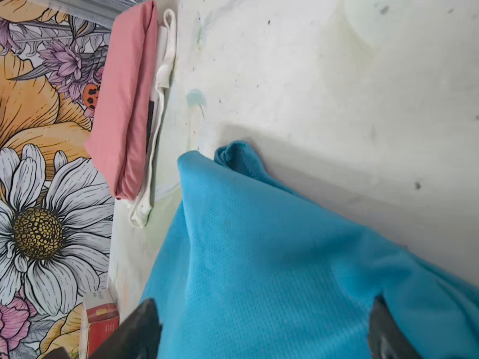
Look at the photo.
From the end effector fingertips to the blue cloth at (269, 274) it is 3 centimetres.
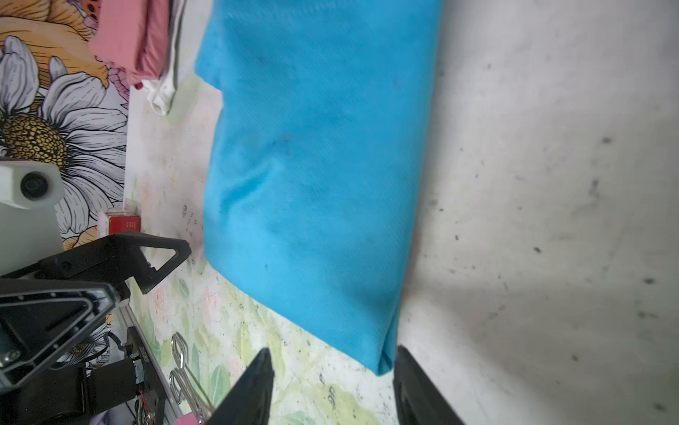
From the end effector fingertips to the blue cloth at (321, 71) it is 12 centimetres.
